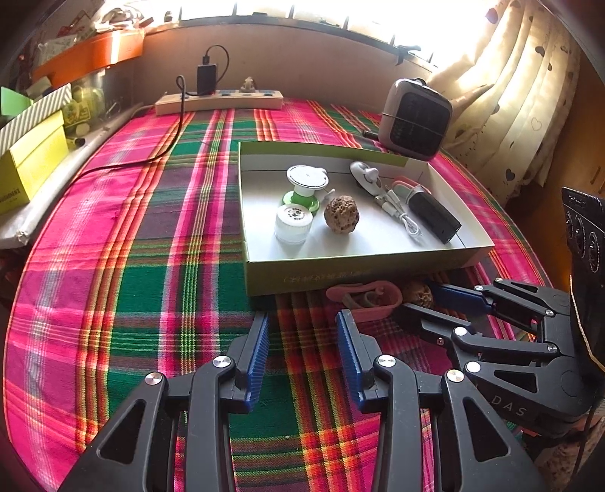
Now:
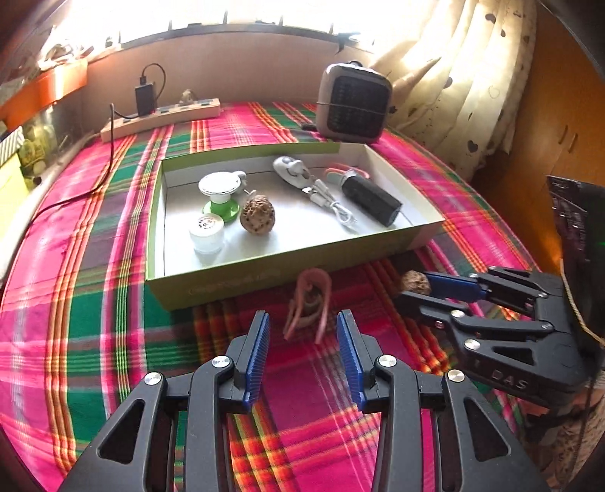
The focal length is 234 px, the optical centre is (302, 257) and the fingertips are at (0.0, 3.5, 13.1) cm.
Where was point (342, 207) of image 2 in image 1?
[411, 220]
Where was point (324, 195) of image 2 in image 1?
[395, 205]
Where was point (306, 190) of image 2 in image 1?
[378, 197]
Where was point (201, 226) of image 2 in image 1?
[291, 215]
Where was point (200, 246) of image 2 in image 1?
[286, 235]
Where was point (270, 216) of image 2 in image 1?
[356, 217]
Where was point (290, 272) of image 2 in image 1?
[373, 274]
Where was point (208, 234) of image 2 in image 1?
[301, 225]
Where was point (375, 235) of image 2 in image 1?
[439, 252]
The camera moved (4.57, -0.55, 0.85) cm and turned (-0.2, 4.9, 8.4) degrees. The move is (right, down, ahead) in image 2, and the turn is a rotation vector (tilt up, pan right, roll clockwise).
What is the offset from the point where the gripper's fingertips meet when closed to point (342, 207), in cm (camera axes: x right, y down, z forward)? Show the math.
Match in image 1: (411, 220)
Lens distortion: too large to triangulate
Depth by eye ≈ 21.0 cm
Right of the camera ≈ 3.7 cm
Down from the camera ≈ -4.6 cm
From the fingertips = (right, down, depth) - fingertips = (3.7, -4.6, 21.0) - (0.0, 3.5, 13.1) = (3.7, -8.1, 7.9) cm
Between the fingers? no
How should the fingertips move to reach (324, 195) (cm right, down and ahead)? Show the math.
Match in image 1: (395, 205)
Lens distortion: too large to triangulate
Depth by eye ≈ 21.7 cm
Right of the camera ≈ 2.1 cm
Down from the camera ≈ -6.0 cm
From the fingertips = (right, down, depth) - fingertips = (2.1, -6.0, 21.7) - (0.0, 3.5, 13.1) = (2.1, -9.5, 8.6) cm
Between the fingers? no
